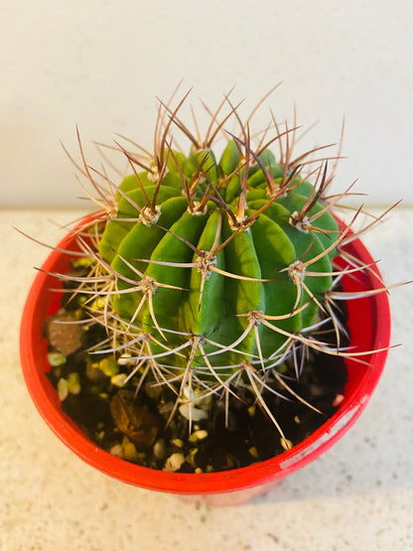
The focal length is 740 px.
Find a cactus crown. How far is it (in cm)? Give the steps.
Pixel: (215, 258)
Endpoints: (195, 404), (227, 97)
Apparent span = sqrt((227 - 195)^2 + (404 - 97)^2) = 309 px
Physical span ≈ 9.7 cm
Distance = focal length * physical span / apparent span = 740 * 9.7 / 309 = 23.2 cm
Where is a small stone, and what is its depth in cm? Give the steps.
Pixel: (134, 419)
Endpoints: (115, 394), (152, 445)
Apparent span = sqrt((152 - 115)^2 + (445 - 394)^2) = 63 px
Physical span ≈ 2.3 cm
Distance = focal length * physical span / apparent span = 740 * 2.3 / 63 = 27.0 cm
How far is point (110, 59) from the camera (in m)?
0.335
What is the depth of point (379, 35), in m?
0.328
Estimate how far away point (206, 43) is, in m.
0.334
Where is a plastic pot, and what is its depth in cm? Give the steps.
Pixel: (228, 481)
Endpoints: (32, 397), (374, 385)
Apparent span = sqrt((374 - 32)^2 + (397 - 385)^2) = 342 px
Physical span ≈ 11.8 cm
Distance = focal length * physical span / apparent span = 740 * 11.8 / 342 = 25.5 cm
